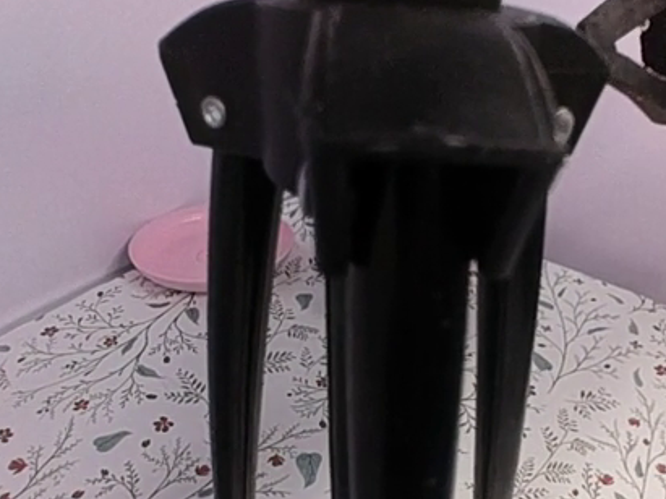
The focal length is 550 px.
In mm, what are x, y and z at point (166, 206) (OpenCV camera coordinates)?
(-217, -57, 696)

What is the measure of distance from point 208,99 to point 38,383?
476 mm

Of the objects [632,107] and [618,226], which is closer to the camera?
[632,107]

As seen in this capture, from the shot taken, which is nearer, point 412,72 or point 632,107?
point 412,72

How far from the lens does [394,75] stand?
0.05 meters

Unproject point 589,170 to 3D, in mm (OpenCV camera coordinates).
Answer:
(325, -105, 651)

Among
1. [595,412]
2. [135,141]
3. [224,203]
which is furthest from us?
[135,141]

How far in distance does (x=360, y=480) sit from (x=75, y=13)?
0.59 metres

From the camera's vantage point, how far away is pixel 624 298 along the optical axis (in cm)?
60.5

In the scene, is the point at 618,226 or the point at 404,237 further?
the point at 618,226

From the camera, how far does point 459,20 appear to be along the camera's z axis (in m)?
0.06

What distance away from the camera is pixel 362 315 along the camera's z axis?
61 mm

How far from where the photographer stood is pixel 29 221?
54.5 cm

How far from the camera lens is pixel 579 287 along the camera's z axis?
2.051ft

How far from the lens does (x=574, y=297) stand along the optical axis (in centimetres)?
60.6

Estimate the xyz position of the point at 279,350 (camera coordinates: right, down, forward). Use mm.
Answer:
(-51, 94, 509)

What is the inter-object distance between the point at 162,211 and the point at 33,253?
0.19 meters

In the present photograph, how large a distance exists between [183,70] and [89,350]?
487 mm

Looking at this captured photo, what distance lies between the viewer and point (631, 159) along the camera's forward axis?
0.61 m

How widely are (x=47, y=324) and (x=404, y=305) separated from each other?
56.7cm

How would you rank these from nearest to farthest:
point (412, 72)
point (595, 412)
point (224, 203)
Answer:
point (412, 72)
point (224, 203)
point (595, 412)

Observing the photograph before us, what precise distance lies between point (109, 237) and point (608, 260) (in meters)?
0.64

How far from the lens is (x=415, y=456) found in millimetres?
64
